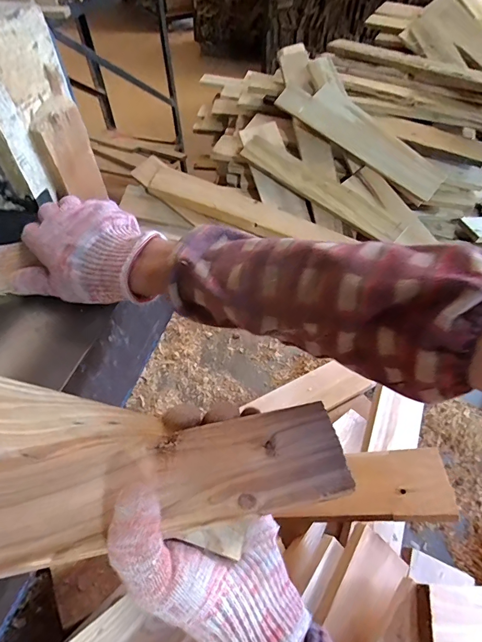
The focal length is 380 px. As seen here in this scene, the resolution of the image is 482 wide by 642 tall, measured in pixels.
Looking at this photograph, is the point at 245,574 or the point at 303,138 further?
the point at 303,138

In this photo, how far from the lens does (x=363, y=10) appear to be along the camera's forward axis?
2145 mm

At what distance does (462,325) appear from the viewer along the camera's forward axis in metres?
0.197

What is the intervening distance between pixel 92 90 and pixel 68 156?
169.9cm

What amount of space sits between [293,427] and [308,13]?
2649 millimetres

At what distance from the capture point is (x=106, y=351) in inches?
14.66

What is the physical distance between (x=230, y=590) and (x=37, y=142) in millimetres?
483

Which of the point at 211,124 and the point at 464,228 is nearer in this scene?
the point at 464,228

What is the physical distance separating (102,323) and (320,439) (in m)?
0.232

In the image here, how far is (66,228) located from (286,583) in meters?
0.337

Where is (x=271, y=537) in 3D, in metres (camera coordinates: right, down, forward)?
(0.021, 0.147, 0.256)

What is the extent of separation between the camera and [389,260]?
0.225 m

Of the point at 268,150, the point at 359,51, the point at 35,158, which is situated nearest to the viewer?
the point at 35,158

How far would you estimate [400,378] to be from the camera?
256 millimetres

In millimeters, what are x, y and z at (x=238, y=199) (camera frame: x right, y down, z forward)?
(-5, -226, 702)

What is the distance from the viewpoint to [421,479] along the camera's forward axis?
372 millimetres

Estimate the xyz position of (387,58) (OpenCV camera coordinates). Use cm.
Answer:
(30.9, -55.4, 79.7)

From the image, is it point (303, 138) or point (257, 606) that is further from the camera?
point (303, 138)

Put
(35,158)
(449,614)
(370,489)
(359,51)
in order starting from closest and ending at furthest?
(449,614)
(370,489)
(35,158)
(359,51)

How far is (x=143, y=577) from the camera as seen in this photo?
0.660 ft

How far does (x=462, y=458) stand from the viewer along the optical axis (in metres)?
0.533

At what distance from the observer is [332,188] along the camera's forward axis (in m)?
0.685

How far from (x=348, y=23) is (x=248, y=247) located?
263.9cm
